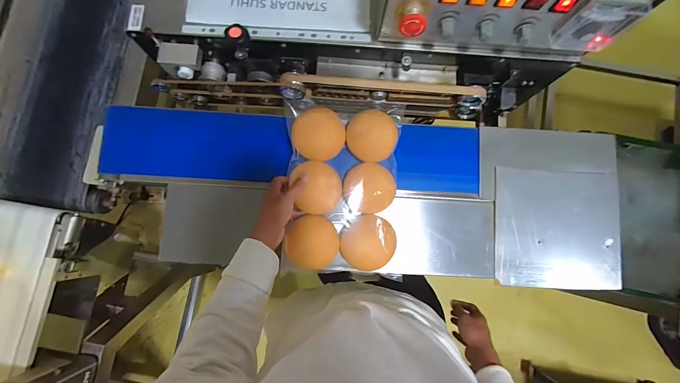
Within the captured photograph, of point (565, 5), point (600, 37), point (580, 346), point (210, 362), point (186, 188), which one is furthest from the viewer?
point (580, 346)

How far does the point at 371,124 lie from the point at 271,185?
216mm

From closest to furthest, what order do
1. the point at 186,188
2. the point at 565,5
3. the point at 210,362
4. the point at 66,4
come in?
1. the point at 210,362
2. the point at 565,5
3. the point at 186,188
4. the point at 66,4

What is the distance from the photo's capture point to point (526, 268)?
1.865ft

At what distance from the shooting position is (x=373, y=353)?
321 millimetres

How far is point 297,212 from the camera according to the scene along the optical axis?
0.55 m

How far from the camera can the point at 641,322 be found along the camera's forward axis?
47.08 inches

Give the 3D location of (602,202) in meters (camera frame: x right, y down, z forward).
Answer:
(0.514, 0.021, 0.583)

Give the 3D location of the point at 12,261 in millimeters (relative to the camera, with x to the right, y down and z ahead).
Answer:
(-677, 145, 615)

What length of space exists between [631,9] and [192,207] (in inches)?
28.95

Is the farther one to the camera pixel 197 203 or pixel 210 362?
pixel 197 203

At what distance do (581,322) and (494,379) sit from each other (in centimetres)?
116.0

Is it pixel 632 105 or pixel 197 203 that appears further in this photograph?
pixel 632 105

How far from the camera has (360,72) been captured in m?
0.52

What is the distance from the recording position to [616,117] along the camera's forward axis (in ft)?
4.95

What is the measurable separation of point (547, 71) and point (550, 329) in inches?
49.73

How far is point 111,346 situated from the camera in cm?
70.8

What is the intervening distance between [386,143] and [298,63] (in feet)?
0.71

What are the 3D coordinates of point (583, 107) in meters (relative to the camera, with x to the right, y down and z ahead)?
(1.323, -0.453, 1.618)

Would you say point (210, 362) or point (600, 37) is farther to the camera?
point (600, 37)

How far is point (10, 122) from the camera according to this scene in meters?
0.67

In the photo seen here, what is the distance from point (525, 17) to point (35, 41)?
3.375 ft

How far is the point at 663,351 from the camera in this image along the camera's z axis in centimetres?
117.4
